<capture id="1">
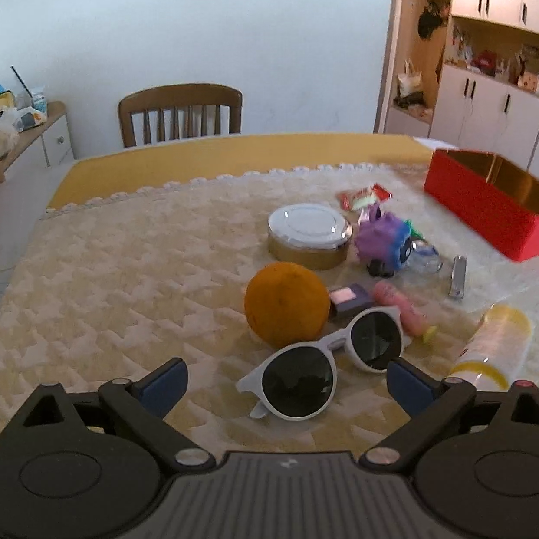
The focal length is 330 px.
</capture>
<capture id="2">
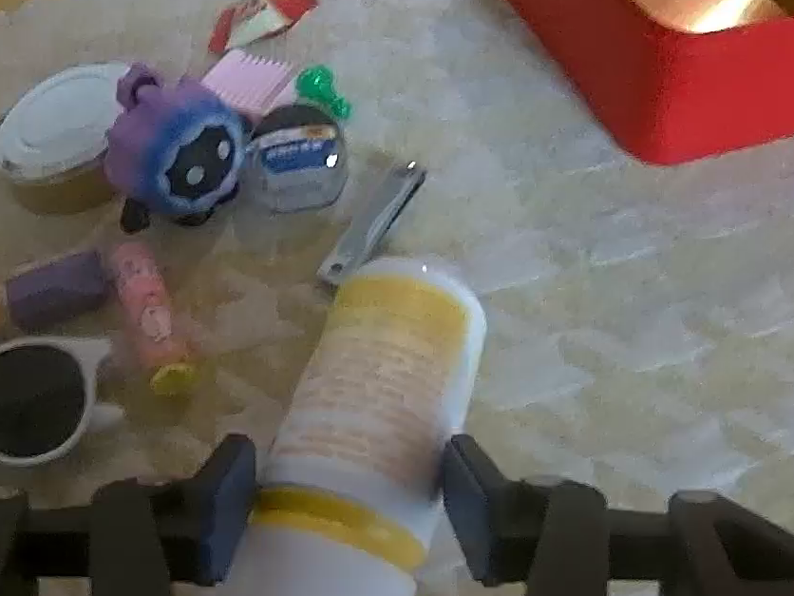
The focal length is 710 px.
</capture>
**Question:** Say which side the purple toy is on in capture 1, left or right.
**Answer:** right

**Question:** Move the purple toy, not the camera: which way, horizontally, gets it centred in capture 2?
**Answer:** right

